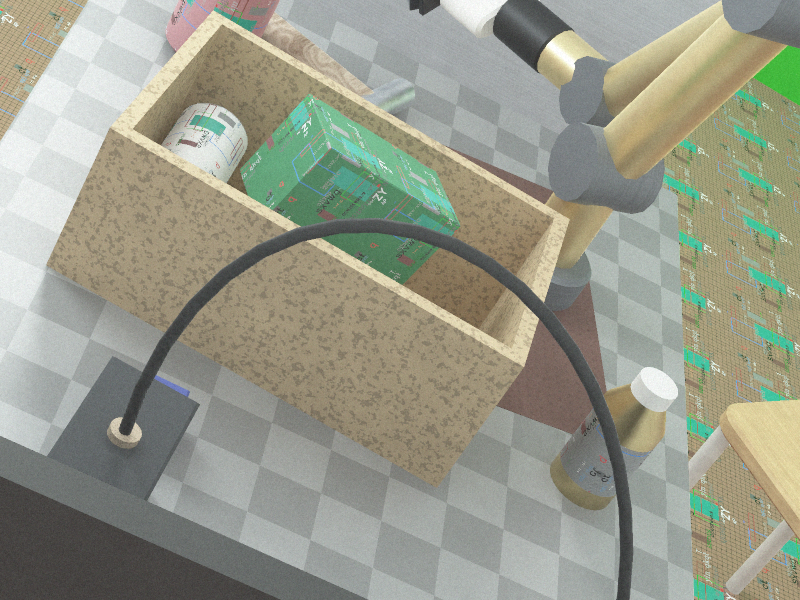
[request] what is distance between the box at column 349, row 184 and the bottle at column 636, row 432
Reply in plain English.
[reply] My estimate is 26.2 cm.
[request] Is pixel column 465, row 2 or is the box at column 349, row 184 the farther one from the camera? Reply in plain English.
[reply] My answer is pixel column 465, row 2.
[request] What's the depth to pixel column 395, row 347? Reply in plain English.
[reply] Close to 107.3 cm.
